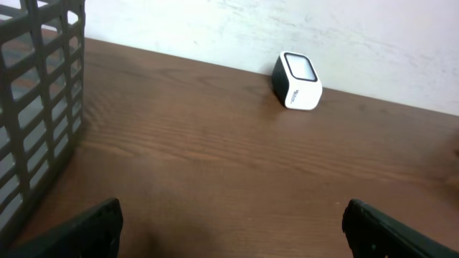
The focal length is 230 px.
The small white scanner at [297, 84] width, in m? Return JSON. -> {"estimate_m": 0.107}
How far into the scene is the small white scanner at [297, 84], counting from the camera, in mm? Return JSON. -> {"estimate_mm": 483}
